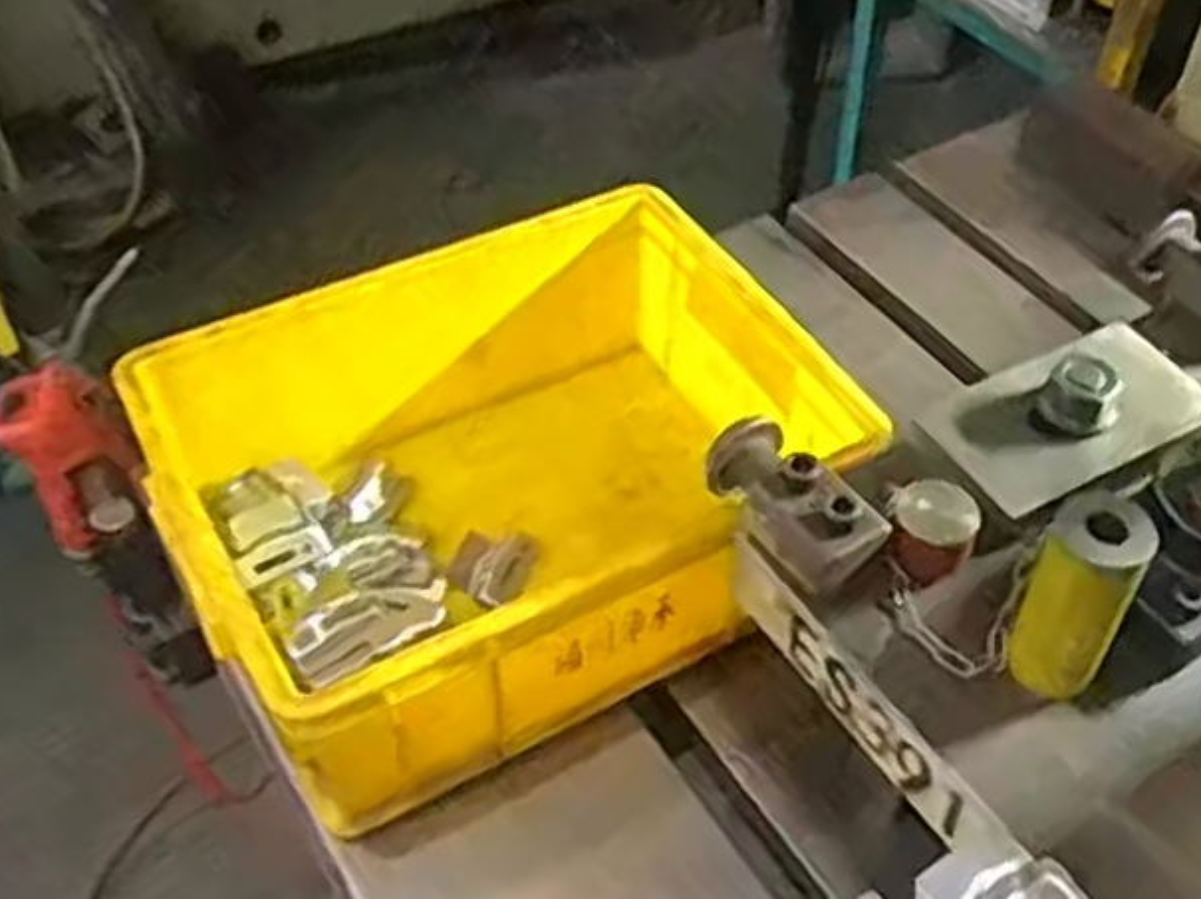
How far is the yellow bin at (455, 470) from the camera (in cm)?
70.4
